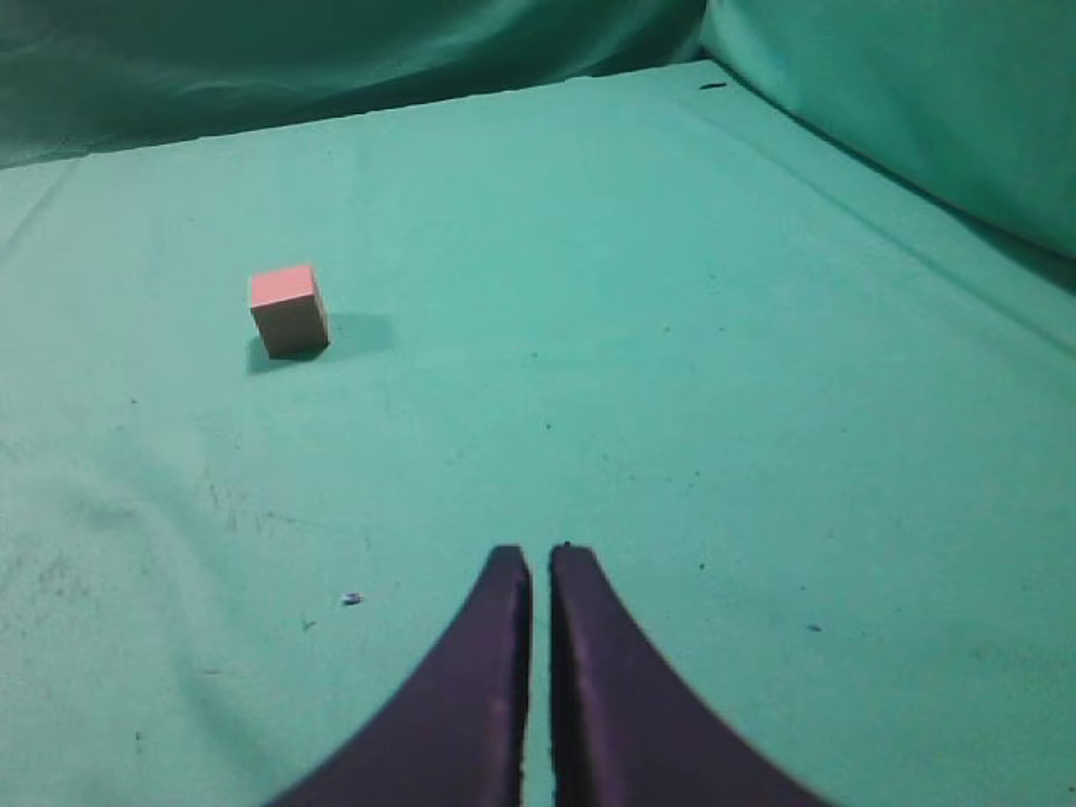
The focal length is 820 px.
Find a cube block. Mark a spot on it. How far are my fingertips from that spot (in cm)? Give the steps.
Where the fingertips would meet: pixel (533, 546), depth ~ 12.1 cm
Cube block: pixel (286, 298), depth ~ 39.1 cm
Forward = object depth - fingertip depth = 39.1 - 12.1 = 27.0 cm
Right of the fingertips ~ -11.9 cm
Down from the fingertips ~ -6.1 cm
Distance = sqrt(forward**2 + right**2 + down**2) = sqrt(27.0**2 + (-11.9)**2 + (-6.1)**2) = 30.1 cm
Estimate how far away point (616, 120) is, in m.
0.603
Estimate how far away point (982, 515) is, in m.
0.283
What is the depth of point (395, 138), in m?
0.630
